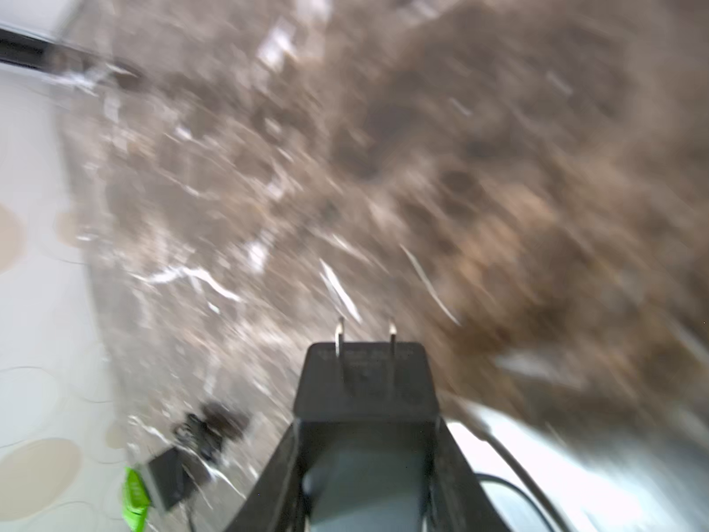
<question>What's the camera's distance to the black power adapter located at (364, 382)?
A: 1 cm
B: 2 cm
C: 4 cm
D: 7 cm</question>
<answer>D: 7 cm</answer>
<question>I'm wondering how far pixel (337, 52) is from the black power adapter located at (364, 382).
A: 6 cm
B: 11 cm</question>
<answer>B: 11 cm</answer>
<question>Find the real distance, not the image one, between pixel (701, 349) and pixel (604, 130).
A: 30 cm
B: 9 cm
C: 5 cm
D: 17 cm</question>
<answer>C: 5 cm</answer>
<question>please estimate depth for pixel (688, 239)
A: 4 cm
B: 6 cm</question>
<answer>B: 6 cm</answer>
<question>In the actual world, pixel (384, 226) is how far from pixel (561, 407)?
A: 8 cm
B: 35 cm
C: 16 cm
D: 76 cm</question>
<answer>A: 8 cm</answer>
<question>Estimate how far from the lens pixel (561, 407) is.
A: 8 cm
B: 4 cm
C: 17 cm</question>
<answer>A: 8 cm</answer>
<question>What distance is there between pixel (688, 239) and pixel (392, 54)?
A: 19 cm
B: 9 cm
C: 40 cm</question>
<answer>B: 9 cm</answer>
